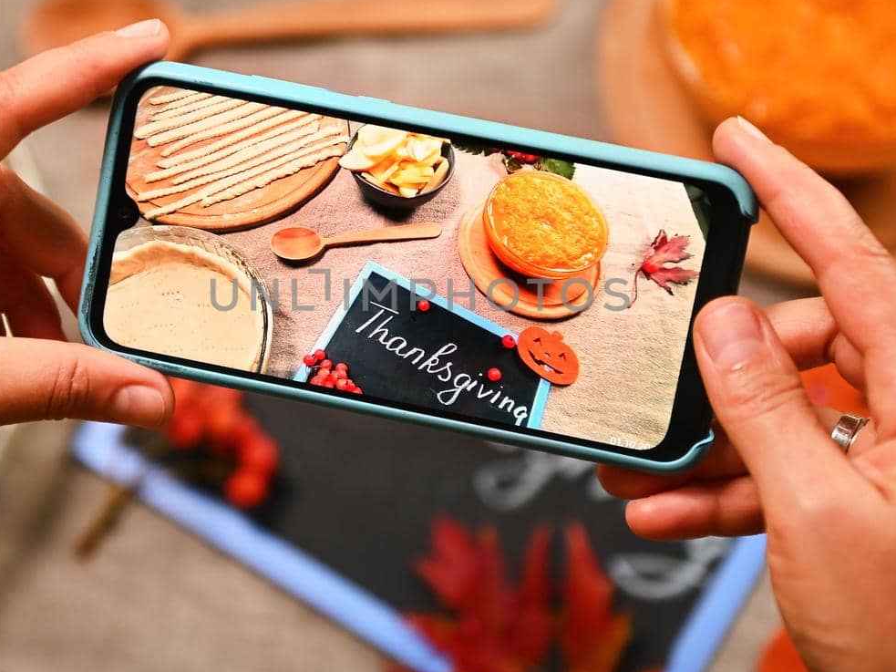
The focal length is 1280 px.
Euclidean the smartphone near (411,266)–the wooden spoon near (297,14) (centimetres):
18.6
the teal phone case observed depth (centimetres):
34.5
true distance the teal phone case near (427,126) to the spot at pixel (48,1) (centimetres):
22.9
the smartphone near (411,266)-to-wooden spoon near (297,14) depth gap (centimetres):
14.9
the spot at pixel (633,232) z-depth (centimetres):
35.2
lens-to-spot at pixel (204,508) distance (centimetres):
47.9
the spot at pixel (48,1) distance from lens (centimetres):
50.5
the spot at pixel (428,80) z distance from camera (centimetres):
51.2
